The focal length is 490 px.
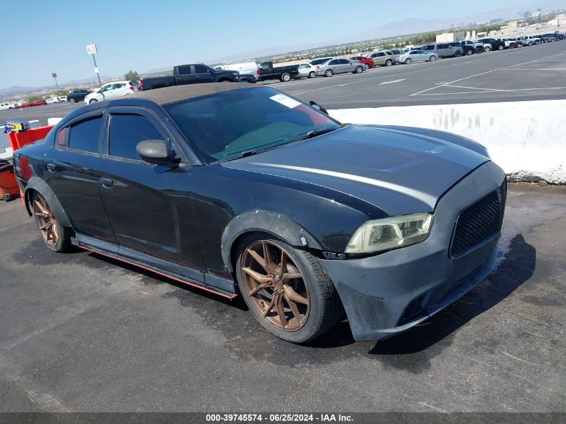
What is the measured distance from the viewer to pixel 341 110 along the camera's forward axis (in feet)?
25.6

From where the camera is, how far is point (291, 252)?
2908 millimetres

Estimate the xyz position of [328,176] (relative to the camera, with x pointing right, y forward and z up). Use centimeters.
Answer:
(28, 300, 22)

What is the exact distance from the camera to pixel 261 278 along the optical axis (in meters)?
3.21

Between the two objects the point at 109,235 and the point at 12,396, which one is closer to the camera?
the point at 12,396

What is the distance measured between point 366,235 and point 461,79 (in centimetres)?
2274

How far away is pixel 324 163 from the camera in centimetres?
321

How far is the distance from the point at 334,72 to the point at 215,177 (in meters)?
40.4

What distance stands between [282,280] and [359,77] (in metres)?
33.3

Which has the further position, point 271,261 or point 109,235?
point 109,235

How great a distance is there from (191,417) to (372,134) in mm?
2459

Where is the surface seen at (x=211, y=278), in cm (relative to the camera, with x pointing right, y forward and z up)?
(-52, 358, -49)

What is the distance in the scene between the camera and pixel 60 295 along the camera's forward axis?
14.6 ft

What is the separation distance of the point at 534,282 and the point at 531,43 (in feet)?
225

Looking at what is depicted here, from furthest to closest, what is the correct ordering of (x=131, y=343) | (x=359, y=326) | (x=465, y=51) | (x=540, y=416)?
(x=465, y=51)
(x=131, y=343)
(x=359, y=326)
(x=540, y=416)

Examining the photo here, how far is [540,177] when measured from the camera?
606 cm

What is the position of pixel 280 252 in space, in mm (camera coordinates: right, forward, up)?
(-15, 3074, -253)

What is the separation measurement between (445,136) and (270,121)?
4.70 ft

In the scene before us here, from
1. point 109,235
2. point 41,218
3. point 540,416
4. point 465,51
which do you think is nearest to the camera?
point 540,416

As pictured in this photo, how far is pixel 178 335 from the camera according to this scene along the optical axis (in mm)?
3517

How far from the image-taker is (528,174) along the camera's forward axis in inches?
242

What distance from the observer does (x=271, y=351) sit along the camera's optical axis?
126 inches

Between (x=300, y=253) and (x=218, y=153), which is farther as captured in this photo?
(x=218, y=153)
